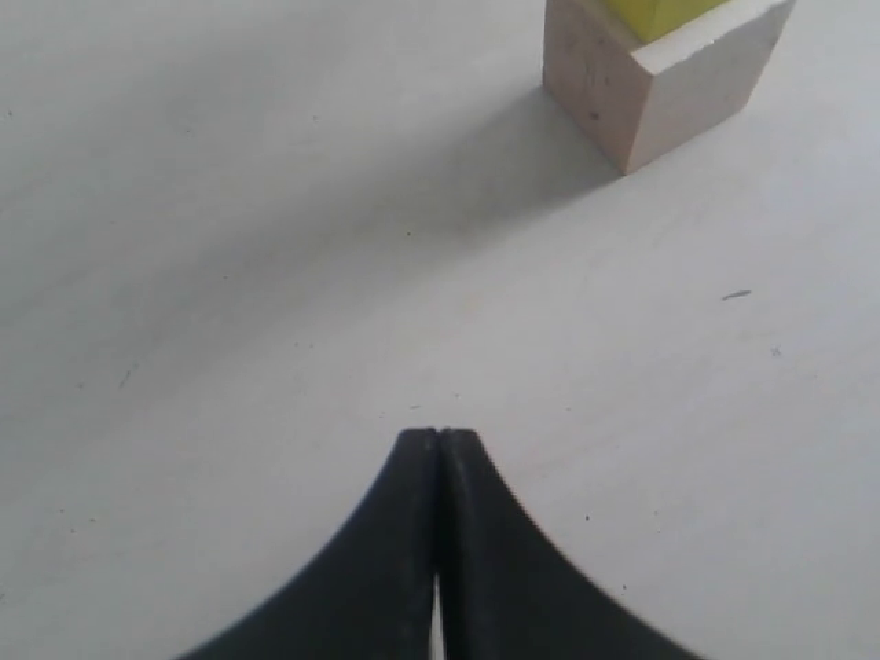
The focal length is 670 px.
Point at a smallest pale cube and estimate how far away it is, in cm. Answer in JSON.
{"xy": [640, 96], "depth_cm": 30.7}
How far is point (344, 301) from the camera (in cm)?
34.9
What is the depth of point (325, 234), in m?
0.366
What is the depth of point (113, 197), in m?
0.391
